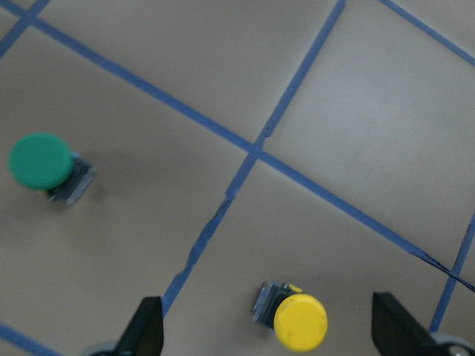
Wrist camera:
Only counting the approach direction, the cap at column 300, row 322 is forward of the fingertip plane by 6.7 cm.
Measured sideways from the fingers, the position of the cap at column 300, row 322 is 3.0 cm to the right.
Relative to where the jaws point in the wrist view, the cap at column 300, row 322 is 4.7 cm down.
